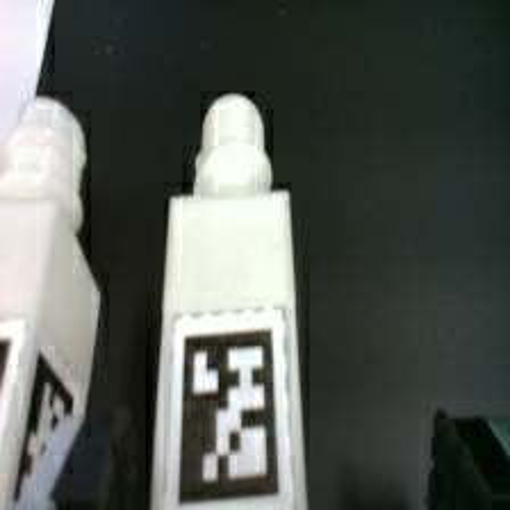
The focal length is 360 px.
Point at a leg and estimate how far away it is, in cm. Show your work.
Position in the image: (228, 319)
Edge pixels: (162, 302), (294, 302)
Apparent size = 294 - 162 = 132 px
Real size: about 3.0 cm
Distance = focal length * real size / apparent size = 360 * 3.0 / 132 = 8.2 cm
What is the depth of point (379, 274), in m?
0.121
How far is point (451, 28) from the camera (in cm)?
15.9
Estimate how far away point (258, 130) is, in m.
0.112
